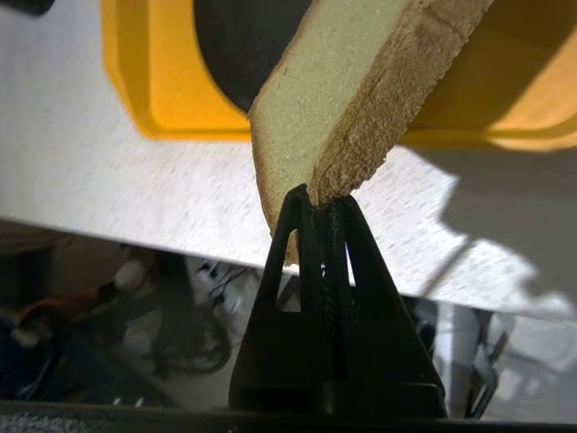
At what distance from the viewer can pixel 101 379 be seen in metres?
0.547

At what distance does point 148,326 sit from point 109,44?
147.0 cm

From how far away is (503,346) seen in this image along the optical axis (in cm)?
99.1

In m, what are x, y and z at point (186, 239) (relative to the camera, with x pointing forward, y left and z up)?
(0.393, 0.103, -0.023)

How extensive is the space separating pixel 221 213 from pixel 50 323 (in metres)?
0.432

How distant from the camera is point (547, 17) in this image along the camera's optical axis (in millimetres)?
217

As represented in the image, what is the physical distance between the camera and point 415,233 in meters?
0.271

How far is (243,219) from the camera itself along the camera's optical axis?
0.349m

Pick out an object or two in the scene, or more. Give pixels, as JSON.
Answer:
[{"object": "bread", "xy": [339, 108]}]

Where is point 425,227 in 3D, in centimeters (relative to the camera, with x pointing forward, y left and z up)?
(26.7, -9.4, -0.7)

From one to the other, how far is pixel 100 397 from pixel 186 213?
345mm

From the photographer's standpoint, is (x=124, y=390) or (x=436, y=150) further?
(x=124, y=390)

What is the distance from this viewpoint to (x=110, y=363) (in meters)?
0.557

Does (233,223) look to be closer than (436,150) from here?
No

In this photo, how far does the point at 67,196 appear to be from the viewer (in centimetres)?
49.9

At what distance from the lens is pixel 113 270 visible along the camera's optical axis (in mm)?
1751

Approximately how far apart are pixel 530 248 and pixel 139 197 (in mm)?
363

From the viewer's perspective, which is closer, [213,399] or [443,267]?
[443,267]
